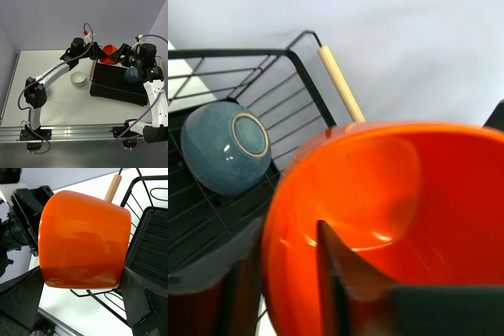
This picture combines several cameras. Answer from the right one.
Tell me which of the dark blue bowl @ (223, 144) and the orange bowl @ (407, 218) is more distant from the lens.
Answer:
The dark blue bowl.
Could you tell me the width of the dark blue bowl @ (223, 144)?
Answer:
12.3 cm.
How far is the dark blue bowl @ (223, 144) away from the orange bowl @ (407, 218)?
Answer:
28.8 cm.
